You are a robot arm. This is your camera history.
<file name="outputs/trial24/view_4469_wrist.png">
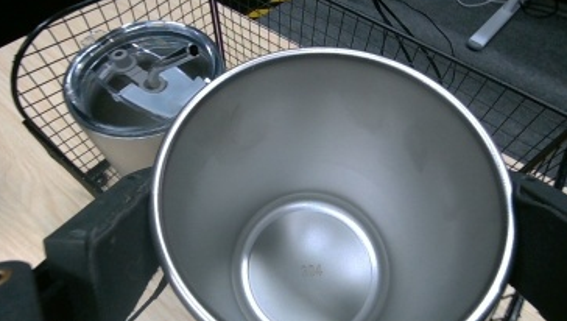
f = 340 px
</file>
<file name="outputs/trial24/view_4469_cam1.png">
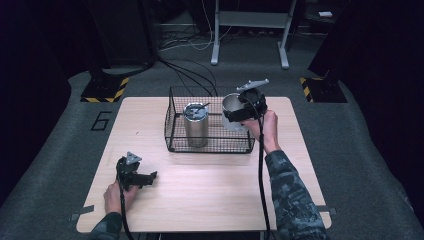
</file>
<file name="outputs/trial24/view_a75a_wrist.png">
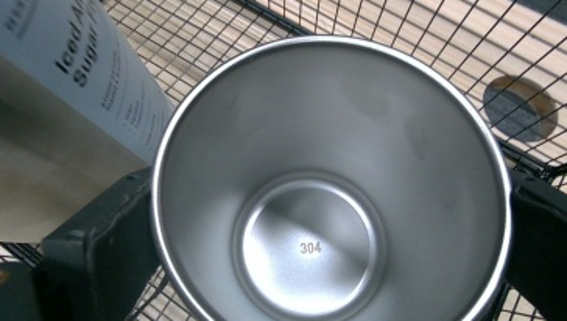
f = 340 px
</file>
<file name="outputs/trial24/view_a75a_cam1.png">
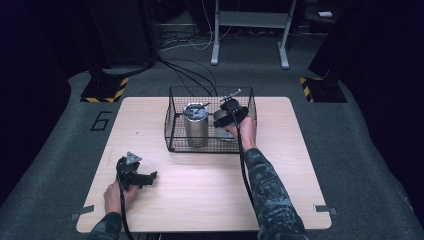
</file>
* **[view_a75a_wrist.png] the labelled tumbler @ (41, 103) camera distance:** 7.4 cm
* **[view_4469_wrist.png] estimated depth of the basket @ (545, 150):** 21.9 cm
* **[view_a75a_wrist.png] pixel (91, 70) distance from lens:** 8.6 cm
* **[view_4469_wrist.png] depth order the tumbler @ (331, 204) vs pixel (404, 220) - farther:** the tumbler @ (331, 204)
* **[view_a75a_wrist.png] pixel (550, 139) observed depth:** 19.4 cm
